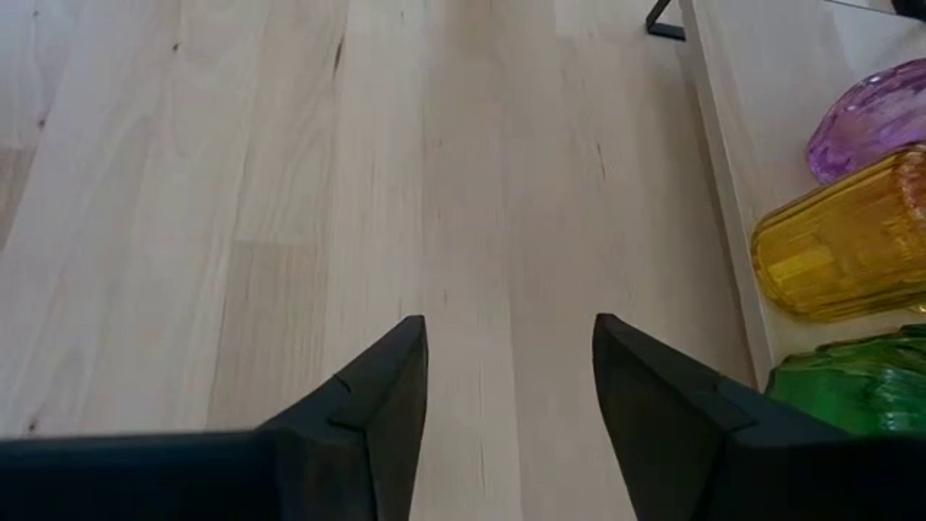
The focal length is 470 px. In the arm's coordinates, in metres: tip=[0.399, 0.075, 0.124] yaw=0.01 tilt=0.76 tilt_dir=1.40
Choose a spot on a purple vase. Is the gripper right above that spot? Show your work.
Purple vase: at (873, 122)
Going straight down, the gripper lands at: (440, 398)
Offset right in the picture: about 0.206 m
Offset up in the picture: about 0.130 m
Picture right, in the arm's axes = (cos(yaw), sin(yaw)) = (cos(0.01), sin(0.01)) = (1.000, 0.010)
Picture up, in the arm's axes = (-sin(yaw), cos(yaw)) = (-0.010, 1.000)
Move = offset right * picture right + offset up * picture up = 0.206 * (1.000, 0.010) + 0.130 * (-0.010, 1.000) = (0.205, 0.132) m
New position = tip + move = (0.399, 0.075) + (0.205, 0.132) = (0.604, 0.207) m
Distance to move = sqrt(0.205^2 + 0.132^2) = 0.244 m
Lined up (within 0.02 m)? 0.244 >= 0.02, so no
